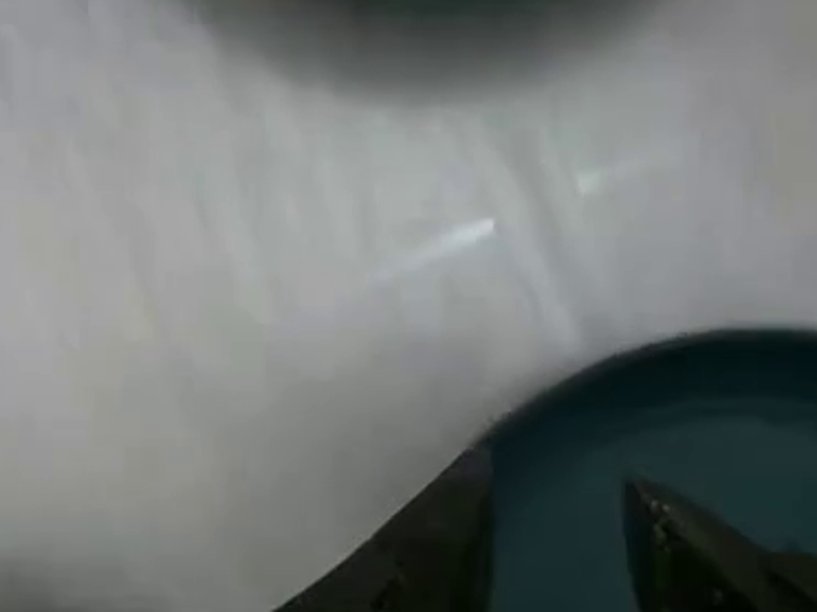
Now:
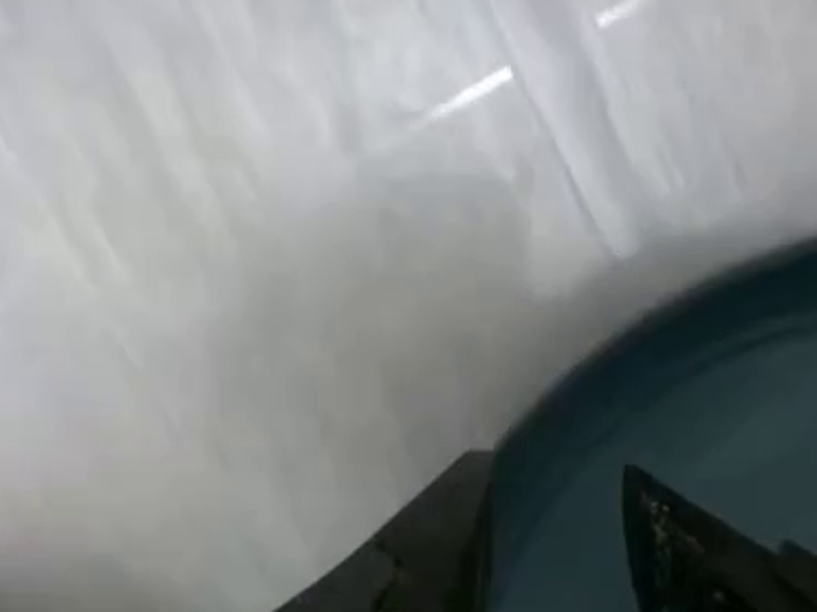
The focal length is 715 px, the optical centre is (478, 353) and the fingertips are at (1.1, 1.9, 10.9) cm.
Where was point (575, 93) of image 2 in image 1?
[545, 237]
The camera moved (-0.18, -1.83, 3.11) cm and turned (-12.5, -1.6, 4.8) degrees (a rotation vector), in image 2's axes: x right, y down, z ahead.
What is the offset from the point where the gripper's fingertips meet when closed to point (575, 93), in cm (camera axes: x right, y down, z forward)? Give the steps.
In image 1: (545, 237)
Lens distortion: small
Without the rotation = (545, 237) rotated by (12.5, 1.6, -4.8) degrees = (553, 61)
Parallax in y = 61 - 93 = -32 px
Pixels from centre = 61 - 353 = -292 px
Depth = (focal length × move down - pixels from centre × move ahead) / parallax = (715 × (-1.83) - (-292) × 3.11) / (-32) = (-1308.45 - (-908.12)) / (-32) = -400.33 / (-32) = 12.5 cm
Right of the camera = (x - centre x) × depth / focal length = (575 - 478) × 12.5 / 715 = 1.7 cm
Down from the camera = (y - centre y) × depth / focal length = (93 - 353) × 12.5 / 715 = -4.5 cm
Offset = (right, down, depth) - fingertips = (1.7, -4.5, 12.5) - (1.1, 1.9, 10.9) = (0.6, -6.4, 1.6) cm
Between the fingers? no
